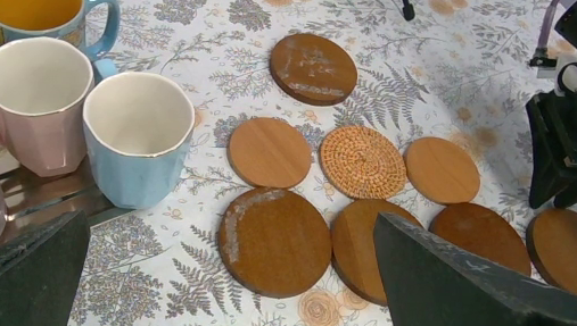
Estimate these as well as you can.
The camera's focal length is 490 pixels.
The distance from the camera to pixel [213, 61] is 57.6 cm.
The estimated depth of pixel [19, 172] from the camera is 42.9 cm.
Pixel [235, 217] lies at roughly 46.2 cm from the camera.
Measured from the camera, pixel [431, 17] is 74.3 cm away.
